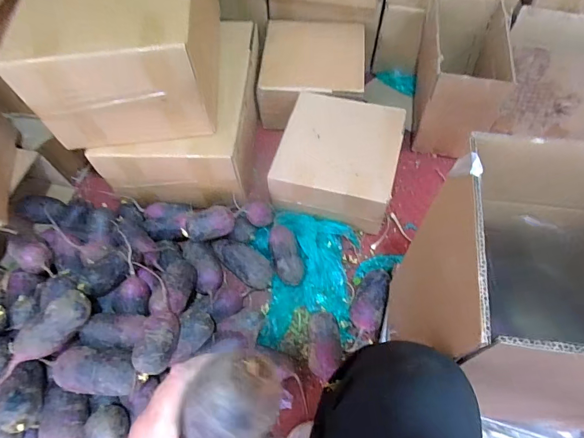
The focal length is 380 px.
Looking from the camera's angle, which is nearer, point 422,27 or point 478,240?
point 478,240

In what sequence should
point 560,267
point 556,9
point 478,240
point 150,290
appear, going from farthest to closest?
point 556,9
point 150,290
point 560,267
point 478,240

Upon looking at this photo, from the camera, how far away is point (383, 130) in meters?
0.812

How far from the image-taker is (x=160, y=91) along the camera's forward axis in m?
0.663

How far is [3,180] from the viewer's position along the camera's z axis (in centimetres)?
74.2

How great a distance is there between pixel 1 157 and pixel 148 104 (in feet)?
1.116

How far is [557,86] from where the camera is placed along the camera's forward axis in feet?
2.805

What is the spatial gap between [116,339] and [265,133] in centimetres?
60.6

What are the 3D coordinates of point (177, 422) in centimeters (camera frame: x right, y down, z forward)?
(-7.9, 14.0, 26.5)

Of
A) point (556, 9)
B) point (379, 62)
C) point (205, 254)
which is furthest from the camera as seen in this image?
point (379, 62)

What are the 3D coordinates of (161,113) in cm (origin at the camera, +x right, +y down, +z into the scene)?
(-23.7, -19.2, 69.7)

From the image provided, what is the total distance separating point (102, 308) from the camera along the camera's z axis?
704mm

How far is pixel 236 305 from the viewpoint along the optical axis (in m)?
0.773

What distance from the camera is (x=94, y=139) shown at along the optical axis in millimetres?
727

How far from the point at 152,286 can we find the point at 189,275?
0.072 meters

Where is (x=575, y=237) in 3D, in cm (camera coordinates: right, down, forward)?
(34.5, 2.2, 46.7)

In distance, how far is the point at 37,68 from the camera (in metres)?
0.594

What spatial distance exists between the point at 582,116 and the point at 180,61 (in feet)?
2.952

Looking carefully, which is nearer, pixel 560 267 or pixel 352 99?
pixel 560 267

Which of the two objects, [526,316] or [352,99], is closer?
[526,316]

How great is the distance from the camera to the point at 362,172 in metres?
0.787

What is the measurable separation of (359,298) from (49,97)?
656mm

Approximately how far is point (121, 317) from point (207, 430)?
1.503ft
